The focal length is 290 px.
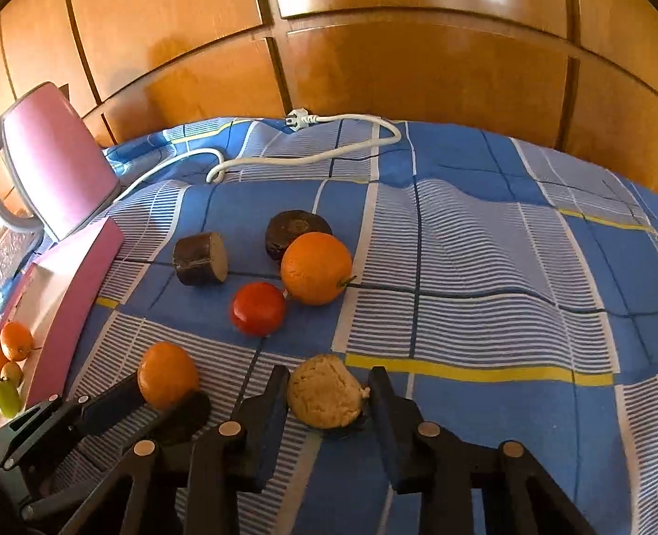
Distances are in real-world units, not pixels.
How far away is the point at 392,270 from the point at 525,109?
318 mm

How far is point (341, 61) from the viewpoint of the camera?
0.962 ft

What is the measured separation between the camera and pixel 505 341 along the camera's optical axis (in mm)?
124

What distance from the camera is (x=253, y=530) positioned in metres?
0.077

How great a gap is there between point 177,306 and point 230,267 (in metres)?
0.045

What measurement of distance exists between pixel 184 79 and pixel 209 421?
1.472ft

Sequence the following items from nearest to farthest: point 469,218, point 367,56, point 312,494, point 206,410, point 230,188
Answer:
point 312,494, point 206,410, point 469,218, point 230,188, point 367,56

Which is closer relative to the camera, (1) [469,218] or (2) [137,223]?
(1) [469,218]

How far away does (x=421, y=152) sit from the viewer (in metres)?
0.251

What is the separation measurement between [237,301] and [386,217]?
117 mm

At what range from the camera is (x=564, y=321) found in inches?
4.84

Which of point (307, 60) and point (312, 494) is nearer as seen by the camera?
point (312, 494)

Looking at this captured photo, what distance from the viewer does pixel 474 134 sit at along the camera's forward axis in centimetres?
27.6

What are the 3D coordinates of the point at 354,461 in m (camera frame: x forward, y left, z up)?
(0.098, -0.011, -0.078)

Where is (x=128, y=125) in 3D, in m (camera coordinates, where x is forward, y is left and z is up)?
(0.391, 0.364, 0.274)

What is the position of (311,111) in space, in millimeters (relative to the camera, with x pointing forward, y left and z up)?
(351, 23, 212)

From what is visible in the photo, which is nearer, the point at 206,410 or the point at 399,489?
the point at 399,489

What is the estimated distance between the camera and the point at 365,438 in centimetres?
10.5

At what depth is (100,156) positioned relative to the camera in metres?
0.295

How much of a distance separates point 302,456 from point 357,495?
1.14 inches

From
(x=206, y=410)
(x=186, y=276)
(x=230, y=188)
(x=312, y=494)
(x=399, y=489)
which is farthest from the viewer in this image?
(x=230, y=188)

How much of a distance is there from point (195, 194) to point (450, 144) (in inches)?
10.02

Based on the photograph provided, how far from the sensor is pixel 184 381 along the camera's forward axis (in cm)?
11.6
